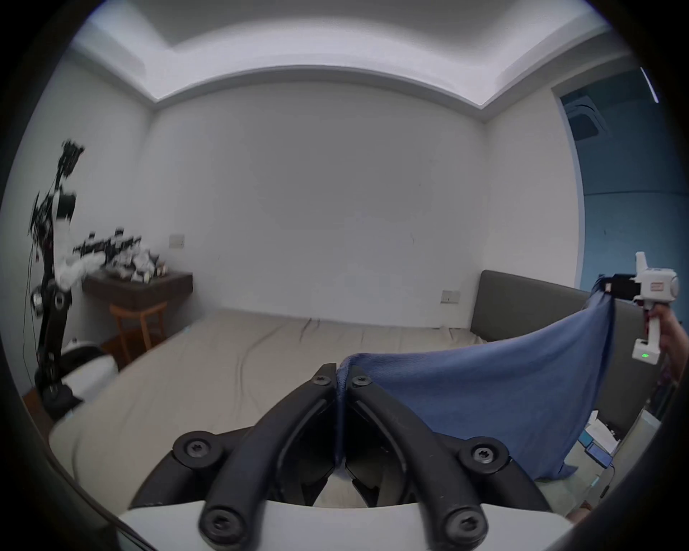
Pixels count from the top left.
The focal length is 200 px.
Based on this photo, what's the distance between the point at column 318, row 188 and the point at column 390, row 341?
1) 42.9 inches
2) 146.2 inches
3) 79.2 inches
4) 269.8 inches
1)
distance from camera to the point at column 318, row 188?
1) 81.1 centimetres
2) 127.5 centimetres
2)
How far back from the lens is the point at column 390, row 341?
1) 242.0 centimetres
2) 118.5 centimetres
2)
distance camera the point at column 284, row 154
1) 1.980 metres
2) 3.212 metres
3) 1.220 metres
3)
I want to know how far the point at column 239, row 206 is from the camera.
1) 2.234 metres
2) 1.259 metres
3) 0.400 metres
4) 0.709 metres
2)
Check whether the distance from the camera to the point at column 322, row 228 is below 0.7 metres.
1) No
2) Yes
1)
